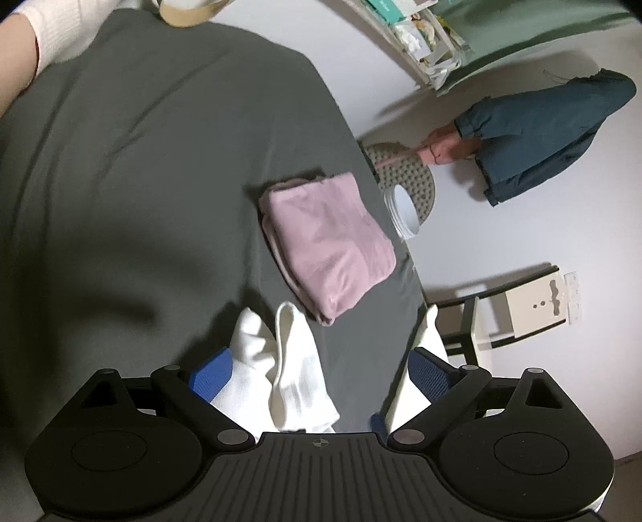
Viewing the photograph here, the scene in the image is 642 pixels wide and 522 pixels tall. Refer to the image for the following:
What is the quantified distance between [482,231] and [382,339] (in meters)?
1.353

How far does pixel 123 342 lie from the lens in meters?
0.140

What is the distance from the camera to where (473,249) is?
57.95 inches

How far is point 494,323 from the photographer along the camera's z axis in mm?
1526

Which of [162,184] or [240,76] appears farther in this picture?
[240,76]

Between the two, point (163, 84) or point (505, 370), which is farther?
point (505, 370)

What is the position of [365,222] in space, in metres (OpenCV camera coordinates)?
(0.049, -0.060, 0.313)

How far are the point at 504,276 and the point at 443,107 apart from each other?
3.104ft

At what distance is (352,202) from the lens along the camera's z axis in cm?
30.6

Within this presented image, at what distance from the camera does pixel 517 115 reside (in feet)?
2.386

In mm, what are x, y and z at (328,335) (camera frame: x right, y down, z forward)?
(8, 54, 285)

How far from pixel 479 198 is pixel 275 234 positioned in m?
1.446

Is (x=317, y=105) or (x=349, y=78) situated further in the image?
(x=349, y=78)

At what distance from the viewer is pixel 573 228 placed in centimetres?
111.7

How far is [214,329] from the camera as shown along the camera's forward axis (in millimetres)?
194

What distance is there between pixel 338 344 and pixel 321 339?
1.05 inches

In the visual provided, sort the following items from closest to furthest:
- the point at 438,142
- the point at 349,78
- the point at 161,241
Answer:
1. the point at 161,241
2. the point at 349,78
3. the point at 438,142

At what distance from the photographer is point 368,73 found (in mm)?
680

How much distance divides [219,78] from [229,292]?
219mm

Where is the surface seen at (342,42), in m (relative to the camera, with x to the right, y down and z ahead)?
(0.046, -0.481, 0.469)

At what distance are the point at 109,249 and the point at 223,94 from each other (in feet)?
0.635

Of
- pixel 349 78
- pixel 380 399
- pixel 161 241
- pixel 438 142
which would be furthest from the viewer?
pixel 438 142

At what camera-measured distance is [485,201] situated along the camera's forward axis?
1.339 m
